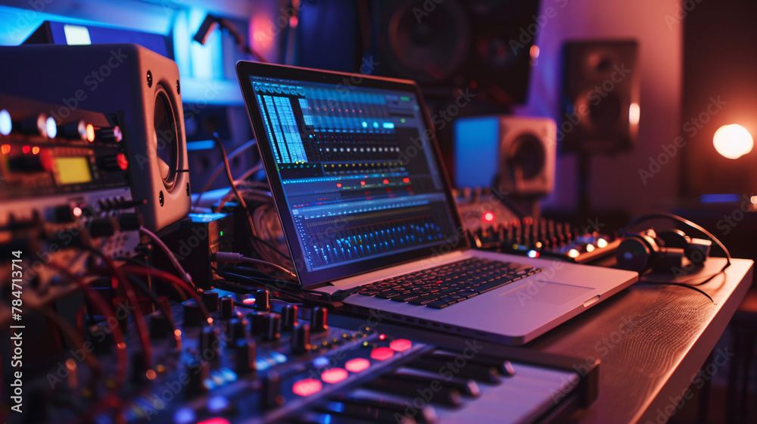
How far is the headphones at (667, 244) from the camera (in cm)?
96.0
